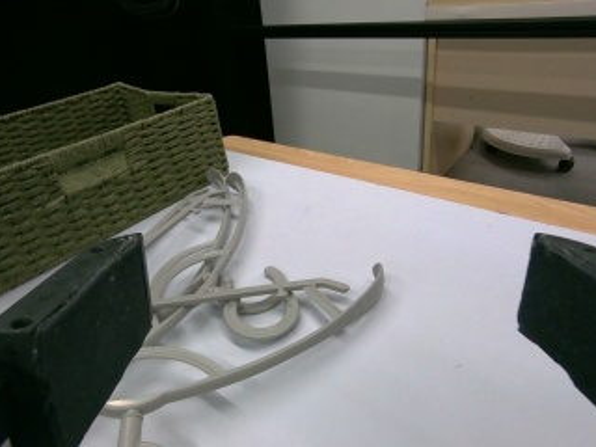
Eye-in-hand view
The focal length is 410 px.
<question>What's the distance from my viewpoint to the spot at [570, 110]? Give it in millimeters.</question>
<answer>The camera is 1243 mm from the spot at [570, 110].</answer>
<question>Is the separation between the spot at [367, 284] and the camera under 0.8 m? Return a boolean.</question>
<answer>True</answer>
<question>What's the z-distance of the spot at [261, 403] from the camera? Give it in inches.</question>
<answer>Roughly 11.0 in.</answer>
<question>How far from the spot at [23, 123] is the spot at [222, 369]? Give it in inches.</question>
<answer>21.2 in</answer>
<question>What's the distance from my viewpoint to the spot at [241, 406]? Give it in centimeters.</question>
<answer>27.9 cm from the camera.</answer>
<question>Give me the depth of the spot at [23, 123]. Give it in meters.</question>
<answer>Roughly 0.608 m.</answer>
